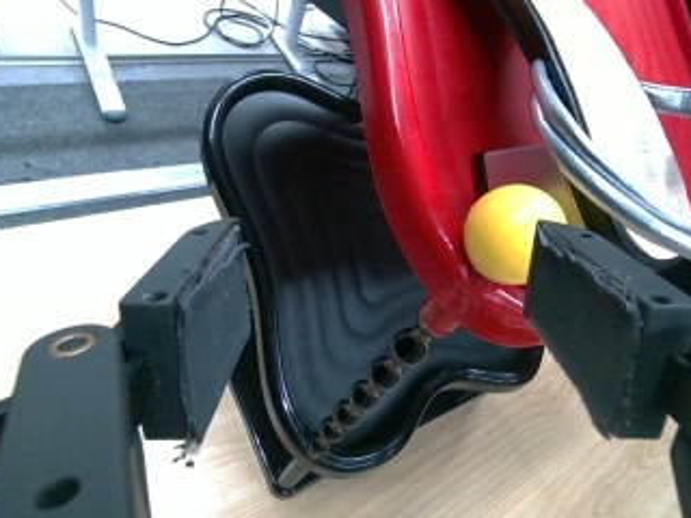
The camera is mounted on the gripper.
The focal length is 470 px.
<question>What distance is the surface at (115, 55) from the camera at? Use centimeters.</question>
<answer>159.8 cm.</answer>
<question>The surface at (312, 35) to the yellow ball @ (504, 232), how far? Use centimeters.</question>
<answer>220.4 cm.</answer>
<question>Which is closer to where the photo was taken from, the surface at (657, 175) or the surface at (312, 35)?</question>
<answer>The surface at (657, 175).</answer>
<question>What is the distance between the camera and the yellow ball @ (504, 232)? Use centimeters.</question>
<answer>13.7 cm.</answer>
